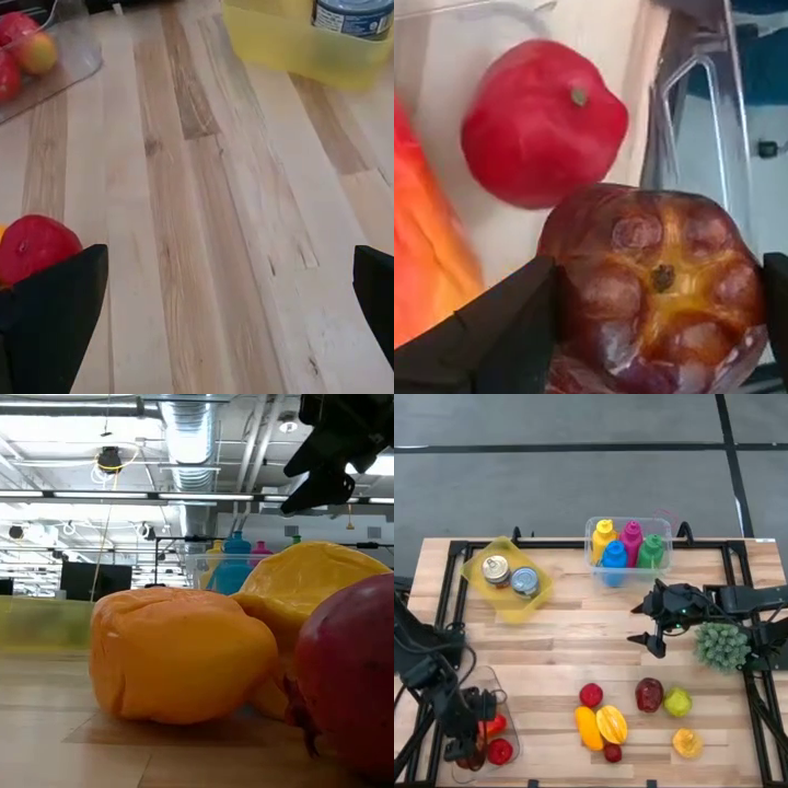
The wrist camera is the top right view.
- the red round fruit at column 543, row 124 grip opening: 58 mm
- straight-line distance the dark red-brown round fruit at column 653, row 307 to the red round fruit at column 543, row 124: 95 mm
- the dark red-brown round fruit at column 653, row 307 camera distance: 94 mm
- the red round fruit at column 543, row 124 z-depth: 169 mm
